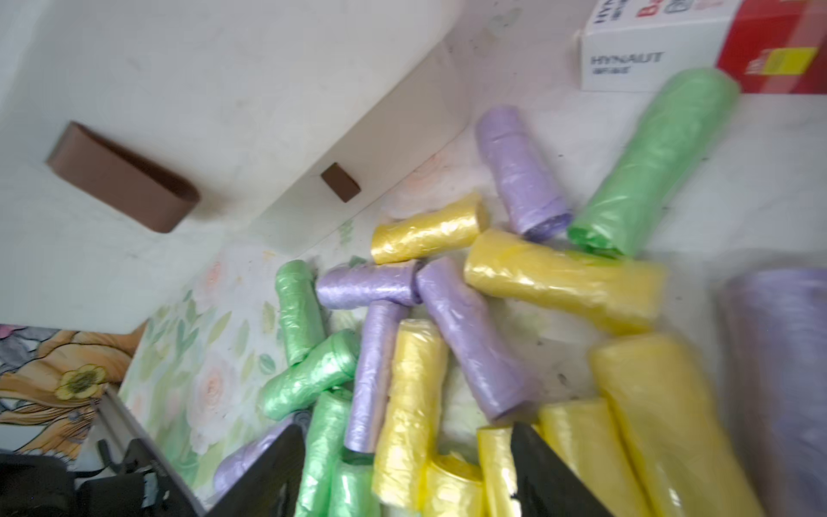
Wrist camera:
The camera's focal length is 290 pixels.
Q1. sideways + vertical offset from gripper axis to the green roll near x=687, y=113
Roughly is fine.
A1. right: 0.15 m / up: 0.09 m

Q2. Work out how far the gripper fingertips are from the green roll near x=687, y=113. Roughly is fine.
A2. 0.21 m

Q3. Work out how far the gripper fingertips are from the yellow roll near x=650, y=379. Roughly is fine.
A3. 0.12 m

